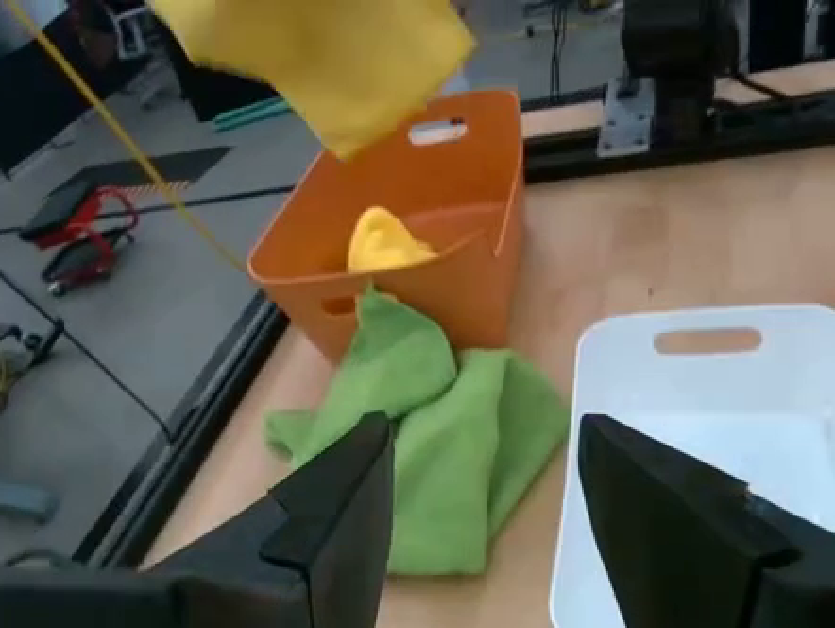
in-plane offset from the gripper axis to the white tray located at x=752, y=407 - 0.19 m right and 0.11 m down
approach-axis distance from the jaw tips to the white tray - 0.25 m
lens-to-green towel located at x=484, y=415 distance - 0.37 m
